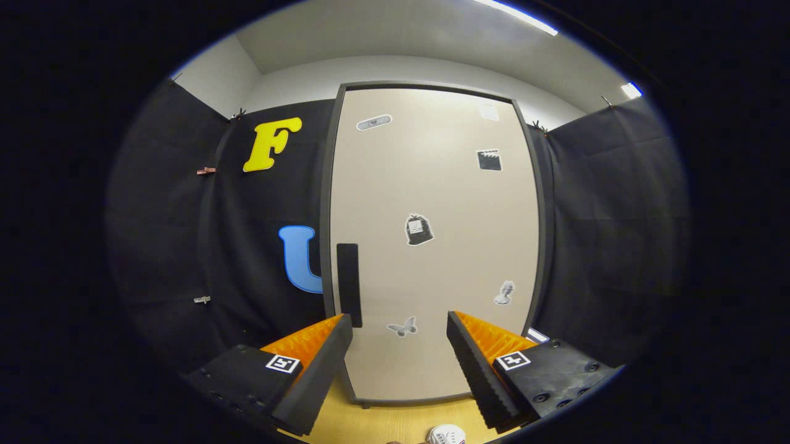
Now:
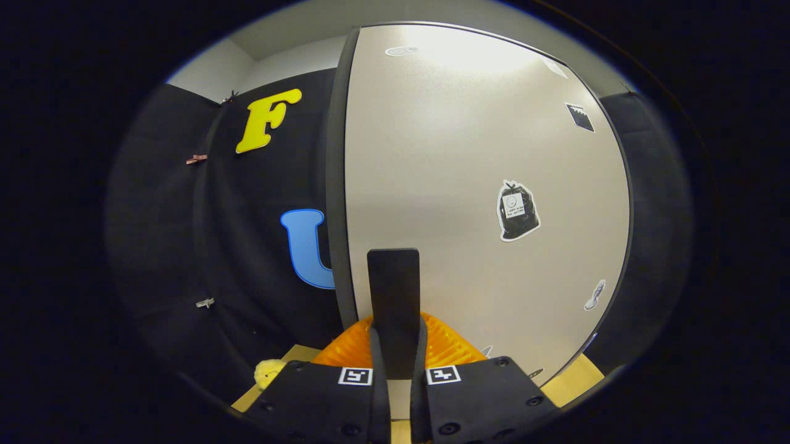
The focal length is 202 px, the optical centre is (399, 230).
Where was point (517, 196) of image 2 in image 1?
[418, 221]
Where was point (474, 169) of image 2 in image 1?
[396, 207]
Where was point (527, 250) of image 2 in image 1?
[430, 253]
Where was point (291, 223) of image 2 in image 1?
[287, 236]
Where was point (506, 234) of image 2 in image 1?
[410, 242]
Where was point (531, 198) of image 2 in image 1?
[427, 223]
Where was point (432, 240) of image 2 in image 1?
[371, 244]
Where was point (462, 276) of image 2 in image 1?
[388, 265]
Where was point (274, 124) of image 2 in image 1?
[277, 150]
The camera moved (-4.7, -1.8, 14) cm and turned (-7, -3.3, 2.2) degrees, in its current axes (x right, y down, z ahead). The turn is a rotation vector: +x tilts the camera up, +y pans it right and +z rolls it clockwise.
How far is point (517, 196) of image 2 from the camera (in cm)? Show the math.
Match in image 1: (418, 221)
Lens distortion: too large to triangulate
Depth by eye: about 14.4 cm
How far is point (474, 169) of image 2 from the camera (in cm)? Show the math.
Match in image 1: (396, 207)
Lens distortion: too large to triangulate
Depth by eye: about 14.1 cm
